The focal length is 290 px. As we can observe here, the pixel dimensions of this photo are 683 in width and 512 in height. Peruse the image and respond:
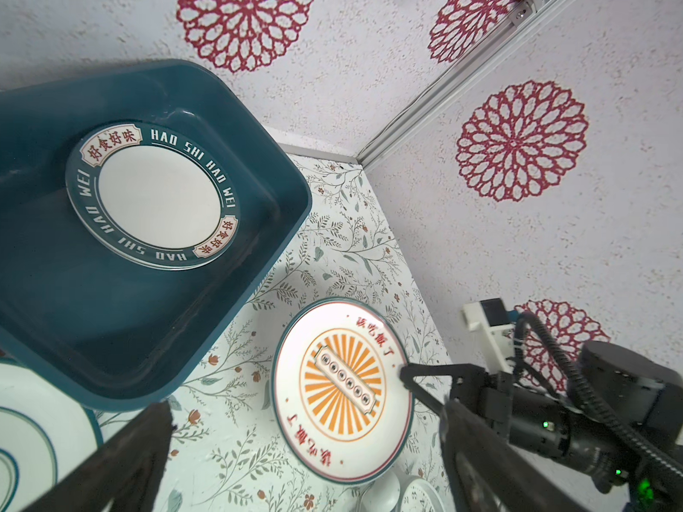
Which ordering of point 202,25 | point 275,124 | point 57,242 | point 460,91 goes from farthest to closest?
1. point 460,91
2. point 275,124
3. point 202,25
4. point 57,242

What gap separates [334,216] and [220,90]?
28.3cm

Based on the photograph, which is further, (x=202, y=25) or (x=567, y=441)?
(x=202, y=25)

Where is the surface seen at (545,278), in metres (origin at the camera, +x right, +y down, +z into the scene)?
(0.388, 0.040, 0.611)

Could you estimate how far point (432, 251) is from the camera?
2.409 ft

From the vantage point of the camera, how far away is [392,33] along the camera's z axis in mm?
476

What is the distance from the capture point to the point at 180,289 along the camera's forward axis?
298 mm

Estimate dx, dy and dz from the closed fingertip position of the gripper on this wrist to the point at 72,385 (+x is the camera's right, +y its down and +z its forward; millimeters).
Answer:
(-161, 29, 70)

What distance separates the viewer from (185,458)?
0.818ft

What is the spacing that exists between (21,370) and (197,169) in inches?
10.23

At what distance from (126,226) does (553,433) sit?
46.3 centimetres

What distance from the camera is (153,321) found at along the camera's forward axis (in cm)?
26.8

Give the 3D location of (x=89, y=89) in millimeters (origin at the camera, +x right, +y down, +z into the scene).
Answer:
(-250, -155, 250)

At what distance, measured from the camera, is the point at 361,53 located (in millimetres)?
483

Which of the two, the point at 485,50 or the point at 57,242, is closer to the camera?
the point at 57,242

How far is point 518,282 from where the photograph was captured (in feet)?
2.092

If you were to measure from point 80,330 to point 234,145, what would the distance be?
0.296 m

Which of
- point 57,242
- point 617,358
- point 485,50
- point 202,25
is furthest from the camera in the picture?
point 485,50

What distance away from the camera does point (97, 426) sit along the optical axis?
0.201 metres

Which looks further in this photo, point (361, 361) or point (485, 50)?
point (485, 50)

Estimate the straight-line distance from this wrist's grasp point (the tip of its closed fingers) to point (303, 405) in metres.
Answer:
0.232

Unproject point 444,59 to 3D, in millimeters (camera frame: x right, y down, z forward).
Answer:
(199, -368, 598)

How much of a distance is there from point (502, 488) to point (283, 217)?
0.394 meters

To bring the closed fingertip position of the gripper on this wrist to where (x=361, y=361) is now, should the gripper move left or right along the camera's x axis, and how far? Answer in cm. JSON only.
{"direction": "right", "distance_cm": 3.5}

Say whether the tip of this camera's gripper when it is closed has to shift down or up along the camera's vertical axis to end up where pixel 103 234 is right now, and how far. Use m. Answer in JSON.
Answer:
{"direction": "up", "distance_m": 0.070}

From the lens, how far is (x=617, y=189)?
1.771 ft

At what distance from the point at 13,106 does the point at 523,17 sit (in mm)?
737
